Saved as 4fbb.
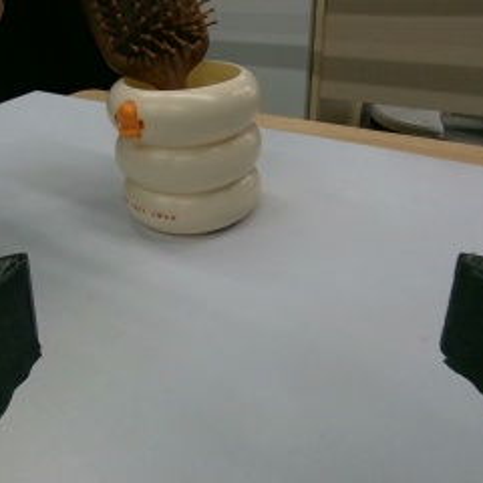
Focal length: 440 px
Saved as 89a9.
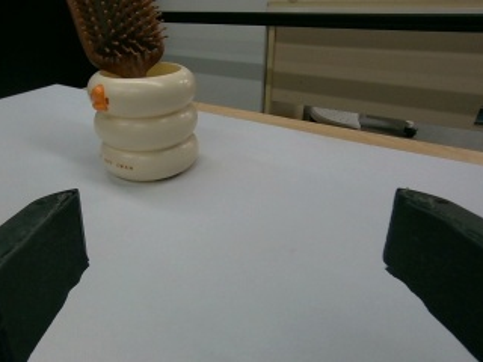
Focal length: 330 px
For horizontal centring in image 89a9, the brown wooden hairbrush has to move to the right.
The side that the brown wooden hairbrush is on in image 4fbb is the left.
